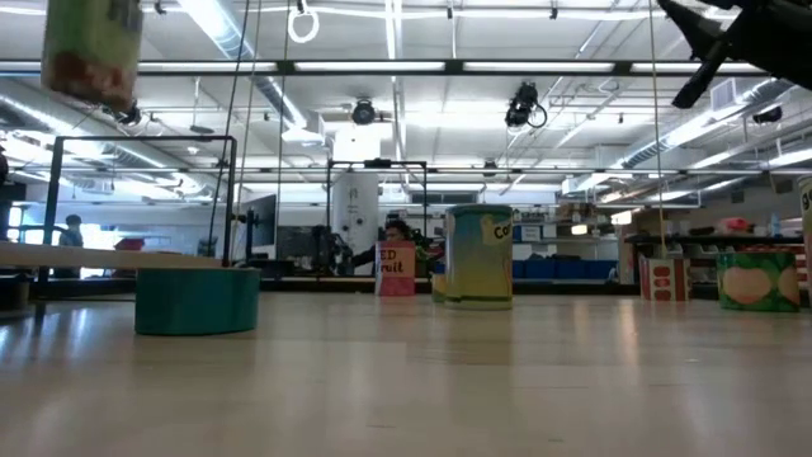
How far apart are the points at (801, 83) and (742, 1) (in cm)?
9.8
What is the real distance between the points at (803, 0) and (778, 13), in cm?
4.7
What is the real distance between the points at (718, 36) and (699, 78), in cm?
4.6
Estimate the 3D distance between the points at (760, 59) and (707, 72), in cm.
5.3
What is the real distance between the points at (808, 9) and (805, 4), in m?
0.006
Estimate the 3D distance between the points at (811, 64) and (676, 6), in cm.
13.7
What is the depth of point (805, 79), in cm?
39.7
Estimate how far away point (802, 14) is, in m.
0.38
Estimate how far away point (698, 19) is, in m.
0.45
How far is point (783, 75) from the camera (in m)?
0.40
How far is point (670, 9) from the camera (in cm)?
44.6
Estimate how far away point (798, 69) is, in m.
0.39
